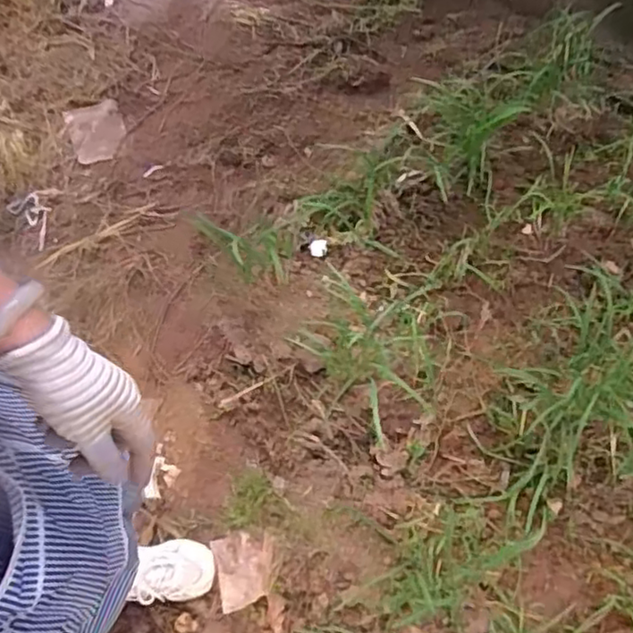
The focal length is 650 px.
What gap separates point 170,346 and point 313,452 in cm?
41.1

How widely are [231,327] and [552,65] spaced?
3.174ft

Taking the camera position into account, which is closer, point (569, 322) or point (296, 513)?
point (296, 513)

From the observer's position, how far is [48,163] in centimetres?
160.6

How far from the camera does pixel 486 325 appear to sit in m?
1.378

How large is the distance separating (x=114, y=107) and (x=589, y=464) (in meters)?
1.405

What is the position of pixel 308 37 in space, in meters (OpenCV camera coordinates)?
(-0.023, -0.747, 1.738)

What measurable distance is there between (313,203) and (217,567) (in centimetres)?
78.0

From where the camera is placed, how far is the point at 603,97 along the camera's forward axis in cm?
148.4

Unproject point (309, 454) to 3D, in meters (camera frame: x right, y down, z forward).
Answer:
(-0.013, 0.262, 1.225)

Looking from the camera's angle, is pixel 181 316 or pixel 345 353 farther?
pixel 181 316

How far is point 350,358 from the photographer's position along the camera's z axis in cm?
123.1

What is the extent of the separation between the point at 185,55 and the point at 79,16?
355 millimetres

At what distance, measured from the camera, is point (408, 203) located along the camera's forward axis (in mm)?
1479

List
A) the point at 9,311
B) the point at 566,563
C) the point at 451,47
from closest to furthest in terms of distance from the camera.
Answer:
the point at 9,311 < the point at 566,563 < the point at 451,47

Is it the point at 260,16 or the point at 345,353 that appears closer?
the point at 345,353

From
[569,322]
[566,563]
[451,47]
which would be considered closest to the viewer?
[566,563]

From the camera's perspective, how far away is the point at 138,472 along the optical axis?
0.543 m

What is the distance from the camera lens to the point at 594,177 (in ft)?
5.076

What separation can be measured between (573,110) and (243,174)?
79.4 centimetres

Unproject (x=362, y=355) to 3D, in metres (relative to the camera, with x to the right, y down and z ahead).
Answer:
(0.088, 0.074, 1.236)

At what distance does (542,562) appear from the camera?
1160mm

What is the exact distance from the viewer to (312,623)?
1.129 meters
